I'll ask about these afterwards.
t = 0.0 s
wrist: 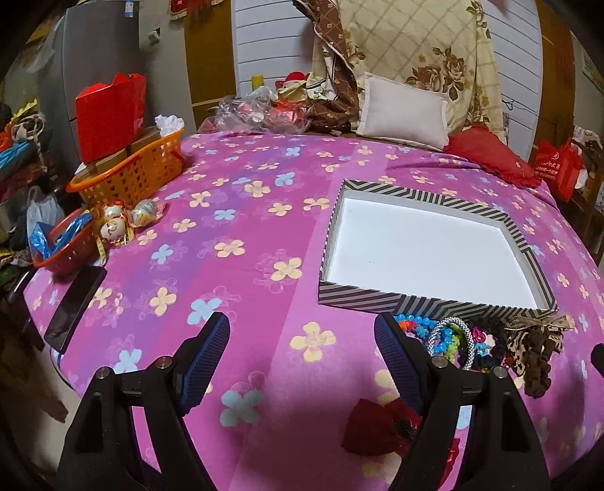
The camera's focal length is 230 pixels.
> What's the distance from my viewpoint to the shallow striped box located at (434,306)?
192 mm.
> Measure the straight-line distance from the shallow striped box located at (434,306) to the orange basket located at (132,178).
554 mm.
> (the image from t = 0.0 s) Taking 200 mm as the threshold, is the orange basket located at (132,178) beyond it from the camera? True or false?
True.
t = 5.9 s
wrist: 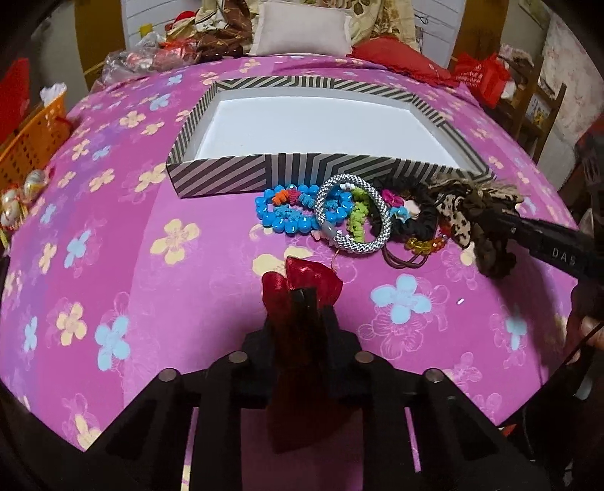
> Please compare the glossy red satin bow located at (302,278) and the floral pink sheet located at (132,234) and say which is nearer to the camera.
The glossy red satin bow.
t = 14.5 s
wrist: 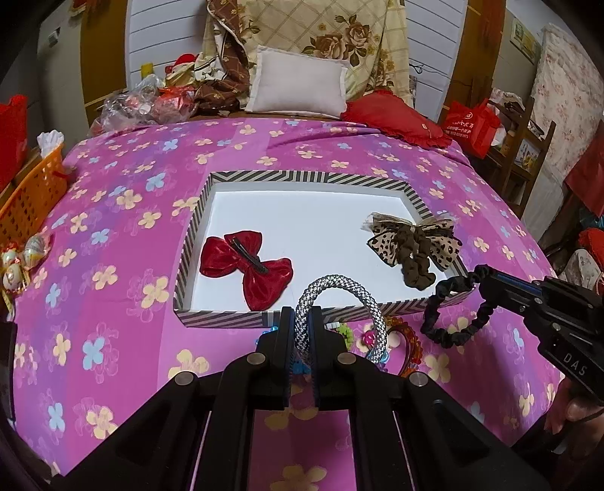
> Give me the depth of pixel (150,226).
278 mm.
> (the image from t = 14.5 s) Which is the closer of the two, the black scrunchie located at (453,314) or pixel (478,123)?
The black scrunchie located at (453,314).
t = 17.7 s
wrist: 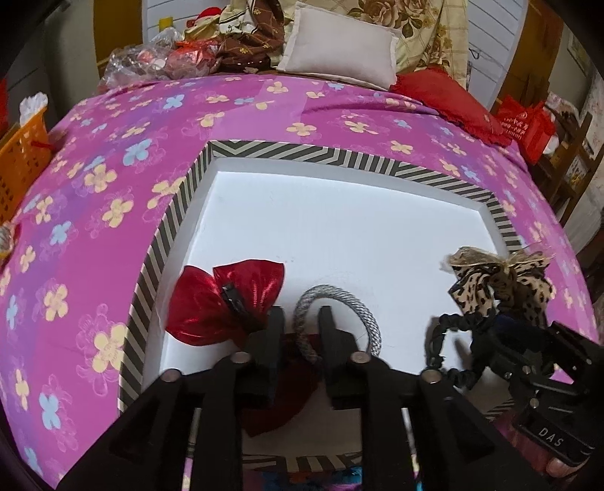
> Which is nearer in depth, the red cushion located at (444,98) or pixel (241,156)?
Pixel (241,156).
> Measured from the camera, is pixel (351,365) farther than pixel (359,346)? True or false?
False.
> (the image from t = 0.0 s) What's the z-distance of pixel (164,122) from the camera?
457 mm.
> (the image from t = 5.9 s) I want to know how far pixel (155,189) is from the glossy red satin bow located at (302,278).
173 mm.
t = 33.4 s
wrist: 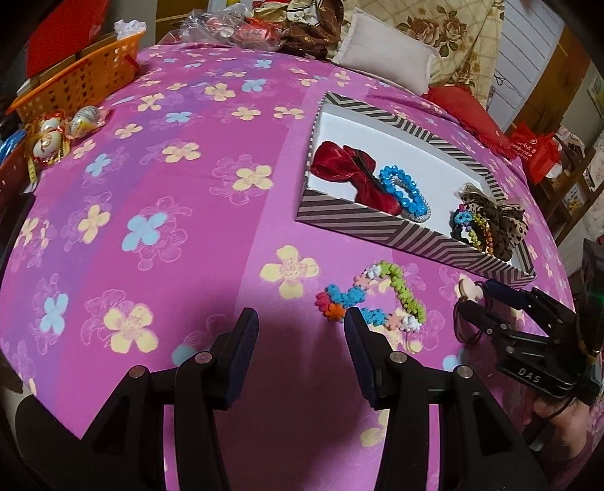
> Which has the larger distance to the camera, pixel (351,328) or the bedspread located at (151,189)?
The bedspread located at (151,189).
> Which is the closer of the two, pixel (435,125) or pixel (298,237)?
Pixel (298,237).
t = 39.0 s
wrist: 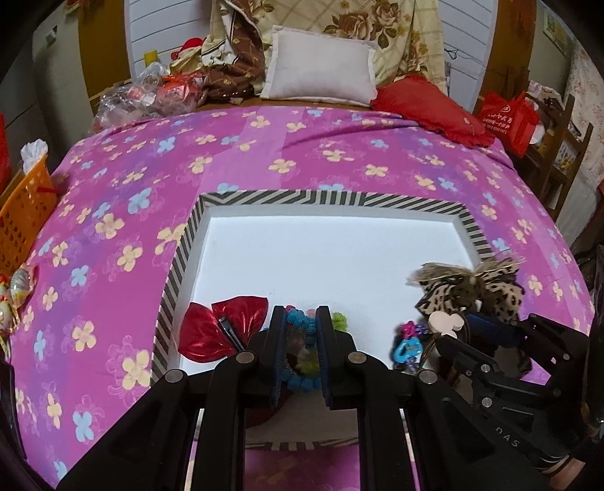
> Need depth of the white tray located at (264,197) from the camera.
238 mm.
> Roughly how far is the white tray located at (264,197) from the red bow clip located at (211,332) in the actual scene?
146 mm.
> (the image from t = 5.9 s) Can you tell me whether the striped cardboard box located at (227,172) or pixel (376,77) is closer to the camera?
The striped cardboard box located at (227,172).
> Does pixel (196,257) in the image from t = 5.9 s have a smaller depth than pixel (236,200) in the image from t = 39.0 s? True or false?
True.
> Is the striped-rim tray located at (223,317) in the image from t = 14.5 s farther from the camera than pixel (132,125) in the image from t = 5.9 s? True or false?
False.
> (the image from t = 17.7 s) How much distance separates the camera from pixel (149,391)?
54 mm.
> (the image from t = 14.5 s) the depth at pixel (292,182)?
345 mm.
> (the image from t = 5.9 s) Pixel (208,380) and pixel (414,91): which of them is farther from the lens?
Pixel (414,91).
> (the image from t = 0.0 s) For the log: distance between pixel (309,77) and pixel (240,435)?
1194 mm.
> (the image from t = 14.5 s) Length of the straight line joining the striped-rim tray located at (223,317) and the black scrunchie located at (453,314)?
263 mm.
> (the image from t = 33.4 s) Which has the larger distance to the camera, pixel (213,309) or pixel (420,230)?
Pixel (420,230).
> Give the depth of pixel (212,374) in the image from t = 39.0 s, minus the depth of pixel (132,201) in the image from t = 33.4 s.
-92 mm.
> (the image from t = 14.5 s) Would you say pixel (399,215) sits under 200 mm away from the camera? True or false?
False.
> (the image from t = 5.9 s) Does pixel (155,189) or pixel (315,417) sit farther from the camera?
Pixel (155,189).
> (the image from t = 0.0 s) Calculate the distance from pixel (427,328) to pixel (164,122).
690 mm.
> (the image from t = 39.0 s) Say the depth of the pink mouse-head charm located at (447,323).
159 mm.
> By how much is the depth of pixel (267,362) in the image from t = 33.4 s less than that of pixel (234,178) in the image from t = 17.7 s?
75 mm.
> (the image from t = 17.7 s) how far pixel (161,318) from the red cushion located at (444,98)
778 mm.
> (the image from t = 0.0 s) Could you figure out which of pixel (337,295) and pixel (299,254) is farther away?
Pixel (299,254).
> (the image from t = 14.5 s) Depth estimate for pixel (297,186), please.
350 mm.
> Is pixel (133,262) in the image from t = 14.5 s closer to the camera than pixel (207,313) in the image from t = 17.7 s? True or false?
False.
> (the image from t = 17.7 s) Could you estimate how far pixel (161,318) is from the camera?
119 mm.
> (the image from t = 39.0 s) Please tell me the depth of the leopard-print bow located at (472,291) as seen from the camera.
177 mm.
